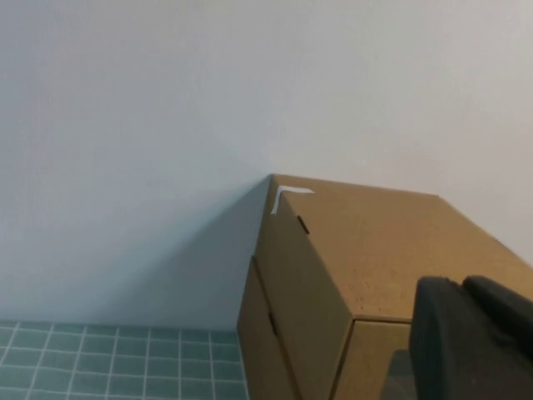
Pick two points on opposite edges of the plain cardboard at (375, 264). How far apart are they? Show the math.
Physical span ≈ 31.1 cm
Opposite edges: (270, 301), (479, 228)
Apparent span = √((479 − 270)² + (301 − 228)²) = 221 px
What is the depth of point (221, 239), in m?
0.756
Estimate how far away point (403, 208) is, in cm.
72.0
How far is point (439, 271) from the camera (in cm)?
55.7
